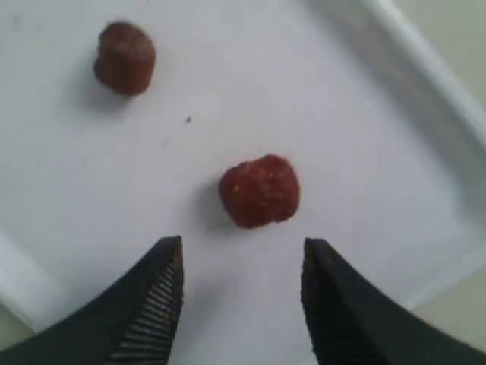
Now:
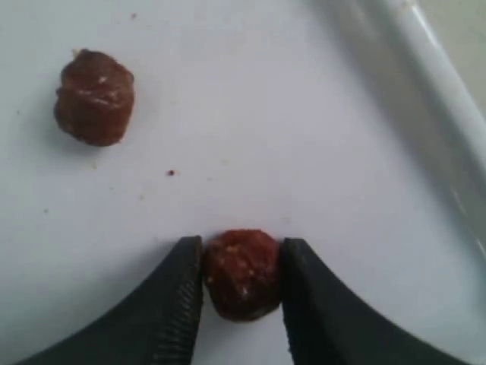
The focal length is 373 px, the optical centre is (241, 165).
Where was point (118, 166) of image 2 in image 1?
[142, 119]
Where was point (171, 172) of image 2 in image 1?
[189, 119]
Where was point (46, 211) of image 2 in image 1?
[86, 163]
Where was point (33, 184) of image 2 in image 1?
[74, 141]
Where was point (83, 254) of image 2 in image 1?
[118, 198]
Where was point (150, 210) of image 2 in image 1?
[170, 154]
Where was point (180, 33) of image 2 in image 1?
[184, 4]
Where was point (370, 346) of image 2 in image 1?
on the gripper
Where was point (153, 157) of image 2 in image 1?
[170, 108]
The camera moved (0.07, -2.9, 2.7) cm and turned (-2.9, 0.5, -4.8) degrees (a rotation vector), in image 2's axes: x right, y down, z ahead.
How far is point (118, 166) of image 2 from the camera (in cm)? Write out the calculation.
In image 1: (142, 119)
Lens distortion: small
Corrected for the turn = (142, 119) rotated by (2.9, -0.5, 4.8) degrees = (143, 91)
Shift in y = 91 - 166 = -75 px
Pixels from centre = 91 - 165 = -74 px
Depth = (focal length * move down - pixels from centre * move ahead) / shift = (373 * (-2.9) - (-74) * 2.7) / (-75) = (-1081.7 - (-199.8)) / (-75) = -881.9 / (-75) = 11.8 cm
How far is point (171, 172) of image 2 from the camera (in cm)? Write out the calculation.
In image 1: (189, 119)
Lens distortion: small
Corrected for the turn = (189, 119) rotated by (2.9, -0.5, 4.8) degrees = (190, 95)
Shift in y = 95 - 172 = -77 px
Pixels from centre = 95 - 165 = -70 px
Depth = (focal length * move down - pixels from centre * move ahead) / shift = (373 * (-2.9) - (-70) * 2.7) / (-77) = (-1081.7 - (-189)) / (-77) = -892.7 / (-77) = 11.6 cm
